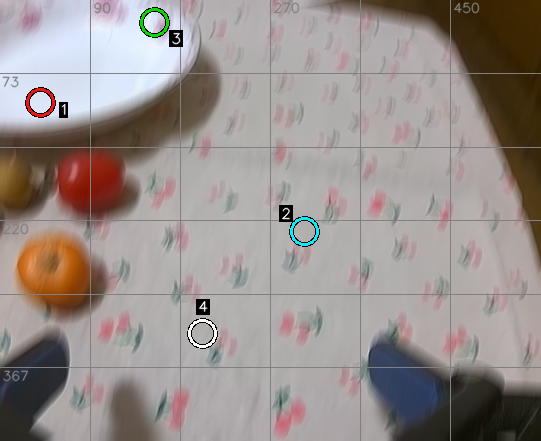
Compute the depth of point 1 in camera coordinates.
284 mm
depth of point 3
336 mm
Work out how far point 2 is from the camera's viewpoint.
252 mm
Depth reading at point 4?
206 mm
